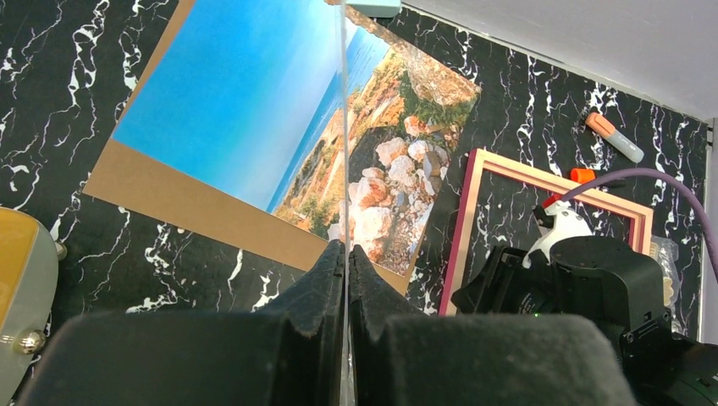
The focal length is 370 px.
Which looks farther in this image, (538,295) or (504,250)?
(504,250)

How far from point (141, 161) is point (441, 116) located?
15.62 inches

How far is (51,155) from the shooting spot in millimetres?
405

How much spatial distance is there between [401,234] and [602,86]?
0.45 meters

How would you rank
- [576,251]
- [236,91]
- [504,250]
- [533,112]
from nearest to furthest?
[576,251], [504,250], [236,91], [533,112]

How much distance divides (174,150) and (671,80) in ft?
2.57

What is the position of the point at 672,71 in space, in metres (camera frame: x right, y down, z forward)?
(0.522, -0.220, 0.589)

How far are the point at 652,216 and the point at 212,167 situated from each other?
2.220 ft

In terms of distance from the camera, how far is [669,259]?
585 mm

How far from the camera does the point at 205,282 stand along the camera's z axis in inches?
16.95

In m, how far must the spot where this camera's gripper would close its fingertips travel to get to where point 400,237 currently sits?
0.35

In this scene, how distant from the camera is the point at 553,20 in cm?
53.7

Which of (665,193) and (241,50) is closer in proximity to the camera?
(241,50)

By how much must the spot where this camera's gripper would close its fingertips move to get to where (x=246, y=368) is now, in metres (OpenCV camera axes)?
(-0.007, -0.004, -0.119)

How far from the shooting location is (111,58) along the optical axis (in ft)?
1.42

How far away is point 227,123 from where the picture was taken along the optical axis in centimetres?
45.4

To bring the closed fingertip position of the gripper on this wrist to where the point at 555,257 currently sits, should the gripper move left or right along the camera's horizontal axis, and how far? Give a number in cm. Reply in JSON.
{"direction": "right", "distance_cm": 16.5}

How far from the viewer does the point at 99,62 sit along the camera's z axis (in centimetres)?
42.9

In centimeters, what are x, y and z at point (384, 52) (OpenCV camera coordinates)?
(4.5, -21.4, 50.6)

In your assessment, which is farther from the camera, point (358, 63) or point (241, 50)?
point (358, 63)

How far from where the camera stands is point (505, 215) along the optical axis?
542 mm

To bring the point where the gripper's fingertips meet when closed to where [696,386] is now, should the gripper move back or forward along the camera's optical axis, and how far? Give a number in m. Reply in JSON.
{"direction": "forward", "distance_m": 0.082}

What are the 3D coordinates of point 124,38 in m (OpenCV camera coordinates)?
(-0.277, -0.204, 0.438)

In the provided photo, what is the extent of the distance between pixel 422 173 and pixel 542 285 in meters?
0.22

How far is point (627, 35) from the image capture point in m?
0.54

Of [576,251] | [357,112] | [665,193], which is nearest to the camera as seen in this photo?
[576,251]

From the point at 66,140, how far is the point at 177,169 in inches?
4.83
